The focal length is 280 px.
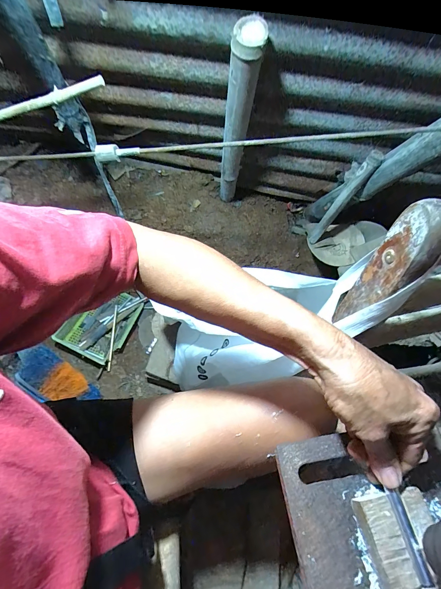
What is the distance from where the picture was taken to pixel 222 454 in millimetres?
335

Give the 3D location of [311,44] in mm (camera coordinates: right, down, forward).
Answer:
(136, -371, 419)

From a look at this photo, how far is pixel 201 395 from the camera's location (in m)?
0.374

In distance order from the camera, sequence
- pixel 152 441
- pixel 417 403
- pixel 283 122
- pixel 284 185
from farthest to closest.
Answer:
pixel 284 185
pixel 283 122
pixel 152 441
pixel 417 403

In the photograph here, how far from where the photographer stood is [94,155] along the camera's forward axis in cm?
45.8

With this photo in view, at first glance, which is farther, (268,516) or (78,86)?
(268,516)

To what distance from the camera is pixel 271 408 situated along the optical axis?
0.332 metres

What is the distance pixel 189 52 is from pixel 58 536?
62.9 cm

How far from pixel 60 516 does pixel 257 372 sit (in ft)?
1.007

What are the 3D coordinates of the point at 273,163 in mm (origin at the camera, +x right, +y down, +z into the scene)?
(134, -333, 719)

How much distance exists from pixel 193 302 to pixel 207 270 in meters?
0.032

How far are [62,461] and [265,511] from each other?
66.3 cm

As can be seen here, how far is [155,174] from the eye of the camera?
809mm

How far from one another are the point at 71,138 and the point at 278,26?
0.424m

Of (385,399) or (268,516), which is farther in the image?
(268,516)

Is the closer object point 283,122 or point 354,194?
point 283,122

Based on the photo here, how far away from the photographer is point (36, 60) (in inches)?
15.43

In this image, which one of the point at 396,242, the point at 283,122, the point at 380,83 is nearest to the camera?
the point at 396,242

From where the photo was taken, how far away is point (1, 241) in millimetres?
168

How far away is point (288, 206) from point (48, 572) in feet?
2.983

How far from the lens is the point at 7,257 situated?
0.171 metres

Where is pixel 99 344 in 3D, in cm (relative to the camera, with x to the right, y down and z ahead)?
(-37.2, 15.3, 86.4)

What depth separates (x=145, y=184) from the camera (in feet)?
2.663
